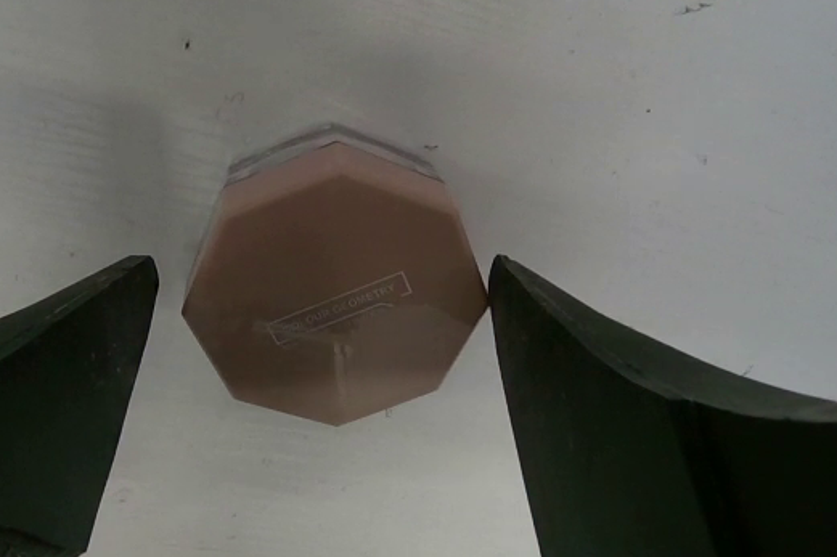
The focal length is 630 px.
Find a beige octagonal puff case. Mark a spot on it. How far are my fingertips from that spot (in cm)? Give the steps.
Where the fingertips would meet: at (320, 270), depth ≈ 14.9 cm
Beige octagonal puff case: at (336, 289), depth ≈ 13.5 cm
Forward = object depth - fingertip depth = 13.5 - 14.9 = -1.4 cm
Right of the fingertips ≈ 0.4 cm
Down from the fingertips ≈ 0.3 cm
Straight-line distance = √(forward² + right² + down²) = √((-1.4)² + 0.4² + 0.3²) = 1.5 cm
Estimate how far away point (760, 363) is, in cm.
19.5
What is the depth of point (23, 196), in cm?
15.0
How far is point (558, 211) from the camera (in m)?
0.165
